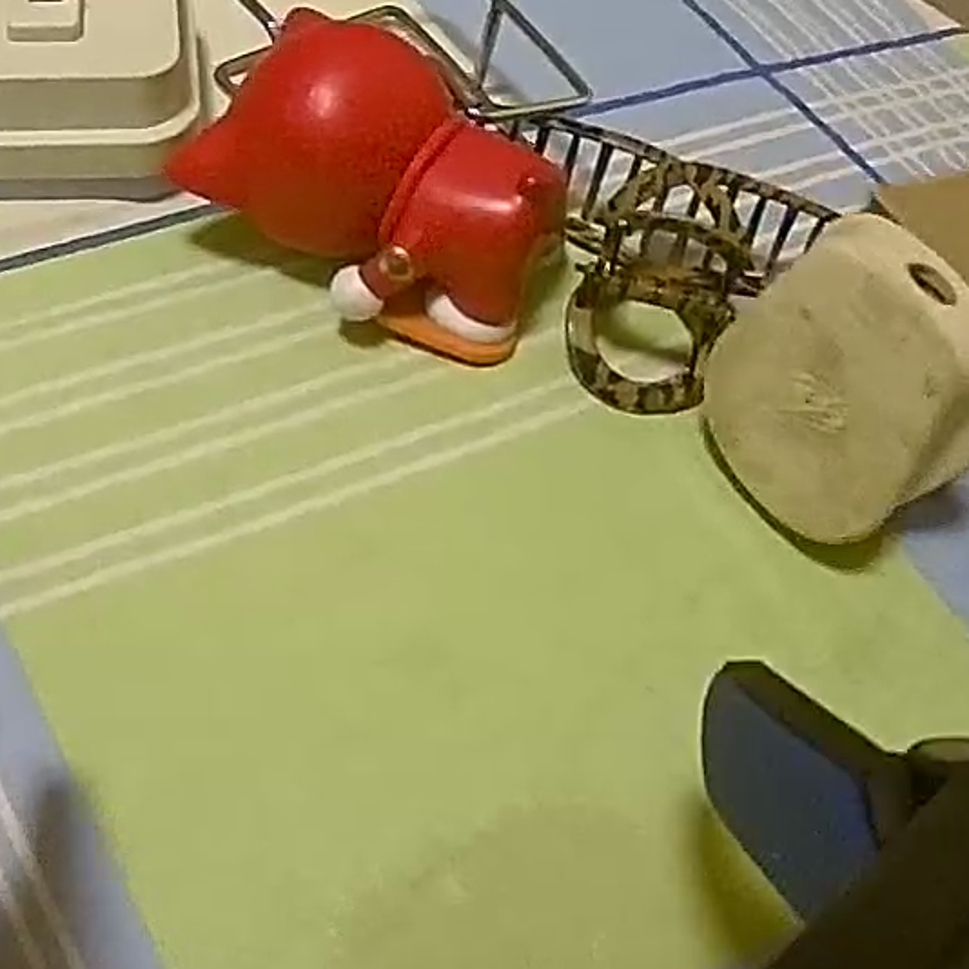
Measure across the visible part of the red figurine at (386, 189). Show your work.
Actual span ≈ 6.5 cm
Edge pixels: (246, 77), (523, 298)
Span in pixels = sqrt((523 - 246)^2 + (298 - 77)^2) = 354 px
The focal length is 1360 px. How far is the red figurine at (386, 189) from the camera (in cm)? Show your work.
Distance from the camera = focal length * actual span / span in pixels = 1360 * 6.5 / 354 = 25.0 cm
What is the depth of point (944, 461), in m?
0.216
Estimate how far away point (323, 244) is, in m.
0.251
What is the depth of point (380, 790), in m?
0.191
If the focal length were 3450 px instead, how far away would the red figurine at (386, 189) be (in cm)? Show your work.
Distance from the camera = focal length * actual span / span in pixels = 3450 * 6.5 / 354 = 63.3 cm
